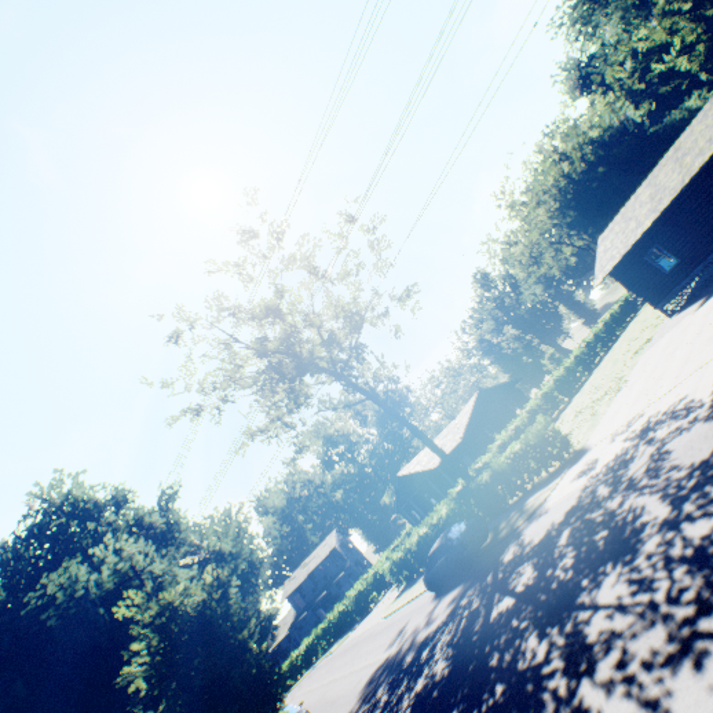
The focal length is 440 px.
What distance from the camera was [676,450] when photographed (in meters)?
9.81

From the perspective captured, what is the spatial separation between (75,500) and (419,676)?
39.1 meters

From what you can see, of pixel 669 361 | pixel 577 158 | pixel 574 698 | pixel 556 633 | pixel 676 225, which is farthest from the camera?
pixel 577 158

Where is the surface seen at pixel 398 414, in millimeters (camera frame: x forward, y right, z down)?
(30597, 3052, 4024)

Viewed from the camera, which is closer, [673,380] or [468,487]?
[673,380]

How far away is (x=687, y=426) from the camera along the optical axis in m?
10.3

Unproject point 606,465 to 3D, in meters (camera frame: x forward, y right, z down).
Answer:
(13.51, 7.96, 3.46)

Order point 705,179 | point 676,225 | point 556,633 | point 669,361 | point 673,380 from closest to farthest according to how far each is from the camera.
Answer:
point 556,633, point 673,380, point 669,361, point 705,179, point 676,225

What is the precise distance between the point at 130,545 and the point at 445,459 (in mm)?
25344

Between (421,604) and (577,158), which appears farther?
(577,158)

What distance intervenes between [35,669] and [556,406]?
132 feet

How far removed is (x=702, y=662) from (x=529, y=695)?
3.63 metres

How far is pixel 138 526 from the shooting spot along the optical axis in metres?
42.4

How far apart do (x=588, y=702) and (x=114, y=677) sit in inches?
1360

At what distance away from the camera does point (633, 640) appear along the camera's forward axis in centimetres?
620

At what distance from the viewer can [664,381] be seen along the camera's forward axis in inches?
607

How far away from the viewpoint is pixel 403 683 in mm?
14464

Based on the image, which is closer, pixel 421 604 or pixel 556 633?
pixel 556 633

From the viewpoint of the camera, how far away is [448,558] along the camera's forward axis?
64.3ft

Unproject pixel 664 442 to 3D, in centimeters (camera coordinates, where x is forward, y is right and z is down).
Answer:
(1086, 797, 221)

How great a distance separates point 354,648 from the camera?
30.8m

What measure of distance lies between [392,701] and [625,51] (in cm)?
6530

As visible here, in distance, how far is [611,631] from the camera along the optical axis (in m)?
6.82
